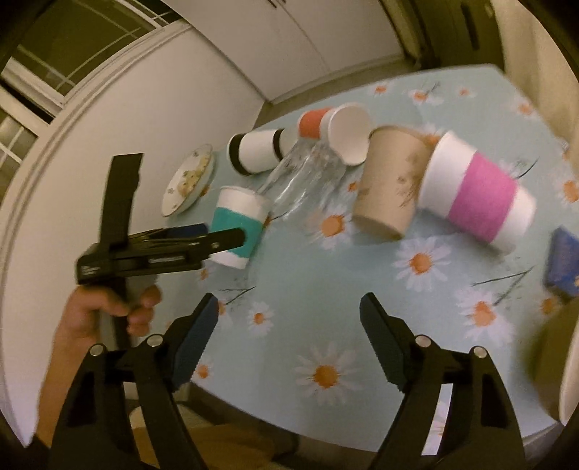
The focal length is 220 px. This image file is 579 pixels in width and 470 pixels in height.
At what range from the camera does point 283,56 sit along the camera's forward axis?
1034mm

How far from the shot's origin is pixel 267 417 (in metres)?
0.185

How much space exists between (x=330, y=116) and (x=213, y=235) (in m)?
0.167

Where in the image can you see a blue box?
(564, 260)

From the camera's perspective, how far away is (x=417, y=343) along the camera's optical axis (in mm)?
70

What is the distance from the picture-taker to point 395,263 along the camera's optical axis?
0.184m

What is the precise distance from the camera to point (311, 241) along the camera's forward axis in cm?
24.9

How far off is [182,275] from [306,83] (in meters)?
1.427

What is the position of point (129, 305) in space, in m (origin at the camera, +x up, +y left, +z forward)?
(-0.063, 0.153, 0.170)

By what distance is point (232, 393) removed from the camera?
0.221 meters

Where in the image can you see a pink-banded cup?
(478,191)

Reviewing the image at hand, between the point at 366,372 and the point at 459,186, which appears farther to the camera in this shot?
the point at 366,372

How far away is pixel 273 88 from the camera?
127.7 centimetres

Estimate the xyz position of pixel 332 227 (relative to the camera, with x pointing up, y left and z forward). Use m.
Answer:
(0.014, -0.049, 0.240)

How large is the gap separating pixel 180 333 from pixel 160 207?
0.834 m

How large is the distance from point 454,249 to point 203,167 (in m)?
0.471

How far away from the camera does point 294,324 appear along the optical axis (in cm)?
21.8

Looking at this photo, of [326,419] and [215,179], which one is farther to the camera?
[215,179]

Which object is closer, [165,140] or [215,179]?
[215,179]
